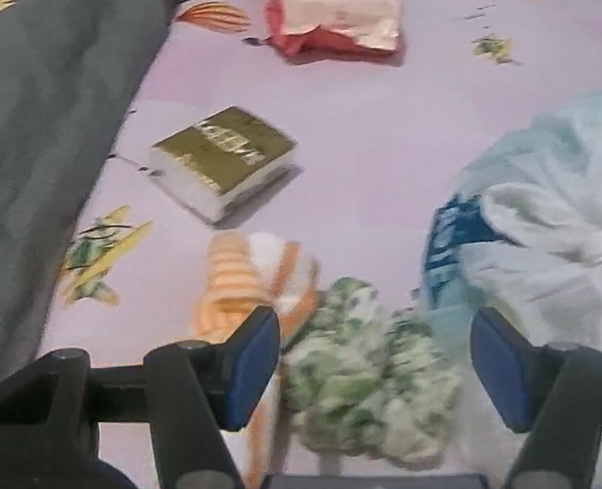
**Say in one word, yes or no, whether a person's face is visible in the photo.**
No

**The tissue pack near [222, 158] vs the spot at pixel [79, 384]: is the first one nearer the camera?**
Nope.

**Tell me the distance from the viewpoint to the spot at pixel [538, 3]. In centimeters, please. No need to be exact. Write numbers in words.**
Sixty-one centimetres.

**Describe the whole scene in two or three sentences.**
A dark gripper with blue pads reaches over a pale pink sheet printed with colorful plant-like designs. An orange-and-white striped cloth and a crumpled green-and-white patterned bundle lie near the gripper, with a gold-topped white pack beyond them and a red-and-pink pack at the top edge. A crumpled white and pale blue plastic bag sits on the right, and grey material runs along the left side.

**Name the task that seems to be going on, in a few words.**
Picking up or sorting small items

